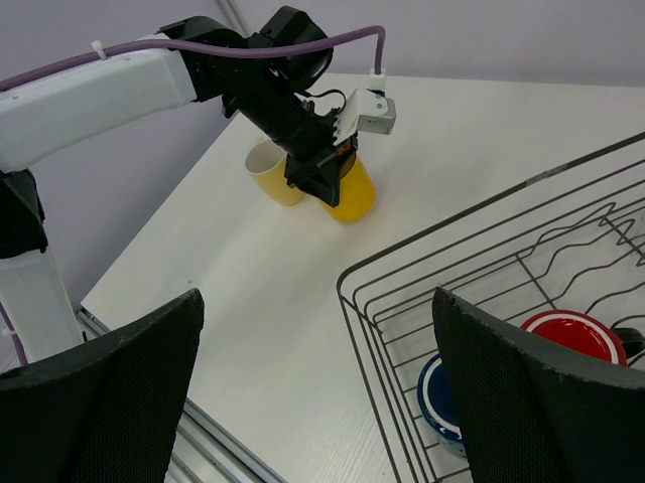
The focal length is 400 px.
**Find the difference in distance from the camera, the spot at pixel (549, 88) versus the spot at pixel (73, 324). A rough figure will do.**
0.17 metres

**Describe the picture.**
A black and white robot arm reaches toward yellow cups on a white table, with a wire rack holding more mugs nearby.

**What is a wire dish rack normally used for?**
It is normally used for holding washed dishes while they dry.

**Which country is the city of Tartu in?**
Tartu is in Estonia.

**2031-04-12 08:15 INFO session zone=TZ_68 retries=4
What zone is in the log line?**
The zone is TZ_68.

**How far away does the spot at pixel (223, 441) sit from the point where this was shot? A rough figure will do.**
0.51 metres

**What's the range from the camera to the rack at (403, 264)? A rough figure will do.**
0.55 metres

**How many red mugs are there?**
There is one red mug.

